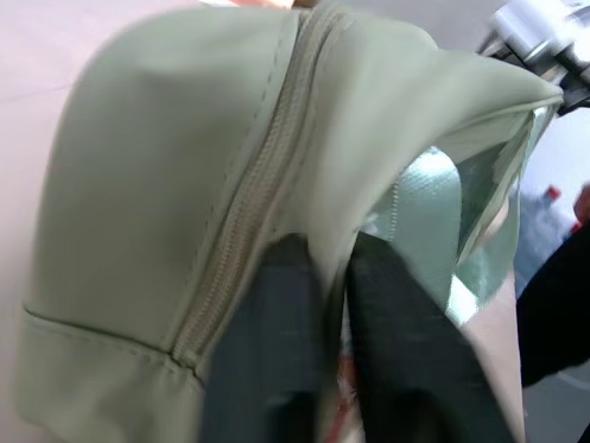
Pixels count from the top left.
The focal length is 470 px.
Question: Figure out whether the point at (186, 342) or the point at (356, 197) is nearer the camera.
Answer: The point at (356, 197) is the nearer one.

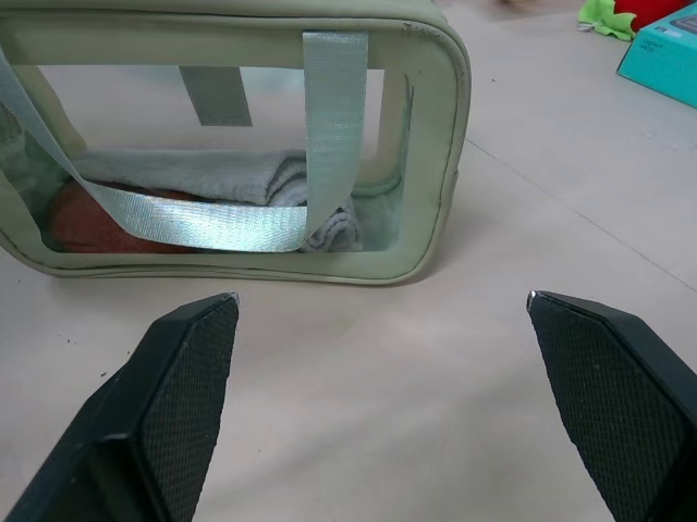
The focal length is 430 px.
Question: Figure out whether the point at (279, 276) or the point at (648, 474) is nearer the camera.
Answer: The point at (648, 474) is the nearer one.

